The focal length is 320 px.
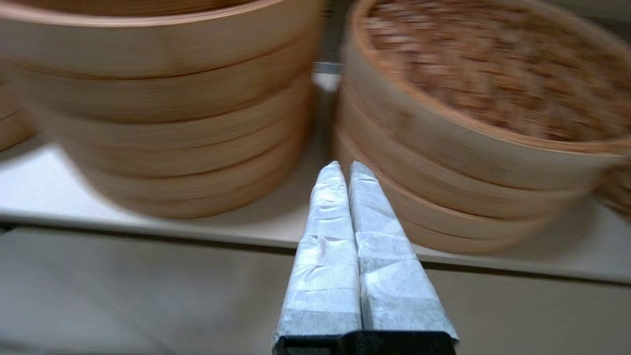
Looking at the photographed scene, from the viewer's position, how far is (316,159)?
36.0 centimetres

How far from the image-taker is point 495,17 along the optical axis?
1.063 feet

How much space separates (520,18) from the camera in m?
0.321

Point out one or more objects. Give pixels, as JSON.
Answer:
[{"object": "lid", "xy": [473, 84]}]

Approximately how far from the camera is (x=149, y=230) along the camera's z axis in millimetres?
302

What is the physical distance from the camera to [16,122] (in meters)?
0.328
